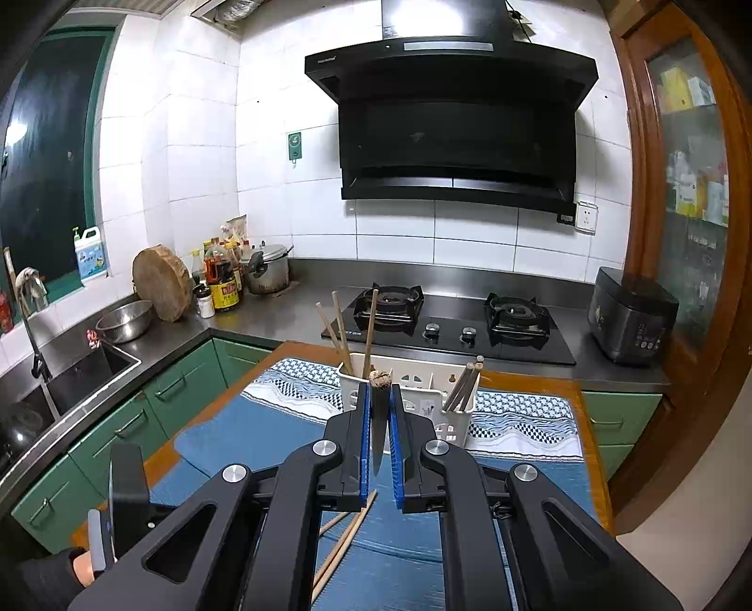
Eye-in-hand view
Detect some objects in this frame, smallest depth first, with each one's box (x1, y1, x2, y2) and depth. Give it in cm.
- blue tablecloth: [152, 378, 595, 611]; 26.3 cm
- white plastic basket: [337, 353, 480, 447]; 42.4 cm
- black range hood: [305, 9, 597, 215]; 76.1 cm
- black gas stove: [343, 284, 576, 366]; 83.1 cm
- round wooden cutting board: [133, 245, 193, 322]; 87.3 cm
- sauce bottle: [204, 237, 239, 312]; 100.6 cm
- metal pot: [245, 242, 293, 294]; 114.0 cm

